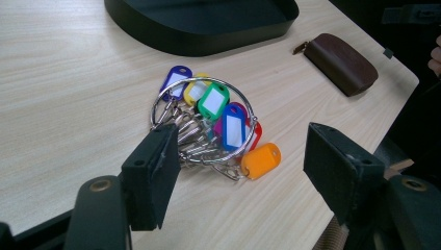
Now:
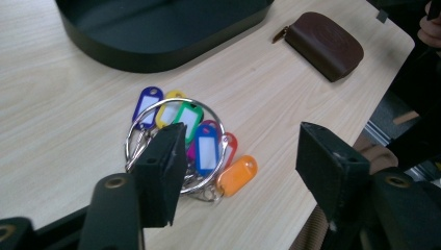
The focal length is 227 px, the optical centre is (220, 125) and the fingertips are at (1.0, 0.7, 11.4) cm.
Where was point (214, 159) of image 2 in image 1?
[240, 138]
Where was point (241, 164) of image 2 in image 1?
[266, 150]
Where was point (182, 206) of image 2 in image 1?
[204, 181]
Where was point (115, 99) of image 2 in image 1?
[145, 70]
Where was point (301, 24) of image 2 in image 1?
[320, 41]
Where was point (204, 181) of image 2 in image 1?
[229, 156]
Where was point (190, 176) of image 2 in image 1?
[215, 150]
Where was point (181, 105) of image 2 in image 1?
[209, 86]
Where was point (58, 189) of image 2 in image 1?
[77, 139]
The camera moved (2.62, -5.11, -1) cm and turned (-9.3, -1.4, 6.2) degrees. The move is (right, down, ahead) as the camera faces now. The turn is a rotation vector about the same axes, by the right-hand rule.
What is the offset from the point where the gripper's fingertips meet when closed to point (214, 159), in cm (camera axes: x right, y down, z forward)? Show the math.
In image 1: (240, 138)
Lens distortion: small
Without the rotation = (240, 138) rotated by (9.3, 1.4, -6.2) degrees = (245, 99)
Parallax in y = 99 - 159 = -60 px
Pixels from centre = 99 - 125 = -26 px
Depth = (focal length × move down - pixels from centre × move ahead) / parallax = (227 × (-5.11) - (-26) × (-1)) / (-60) = (-1159.97 - 26) / (-60) = -1185.97 / (-60) = 19.8 cm
Right of the camera = (x - centre x) × depth / focal length = (214 - 220) × 19.8 / 227 = -0.5 cm
Down from the camera = (y - centre y) × depth / focal length = (159 - 125) × 19.8 / 227 = 3.0 cm
From the fingertips = (right, down, depth) - fingertips = (-0.5, 3.0, 19.8) - (1.0, 0.7, 11.4) = (-1.5, 2.3, 8.4) cm
Between the fingers? no
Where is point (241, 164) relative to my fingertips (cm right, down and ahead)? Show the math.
In image 1: (266, 150)
Lens distortion: small
Without the rotation = (266, 150) rotated by (9.3, 1.4, -6.2) degrees = (272, 108)
Parallax in y = 108 - 164 = -56 px
Pixels from centre = 108 - 125 = -17 px
Depth = (focal length × move down - pixels from centre × move ahead) / parallax = (227 × (-5.11) - (-17) × (-1)) / (-56) = (-1159.97 - 17) / (-56) = -1176.97 / (-56) = 21.0 cm
Right of the camera = (x - centre x) × depth / focal length = (241 - 220) × 21.0 / 227 = 1.9 cm
Down from the camera = (y - centre y) × depth / focal length = (164 - 125) × 21.0 / 227 = 3.6 cm
From the fingertips = (right, down, depth) - fingertips = (1.9, 3.6, 21.0) - (1.0, 0.7, 11.4) = (0.9, 2.9, 9.6) cm
Between the fingers? no
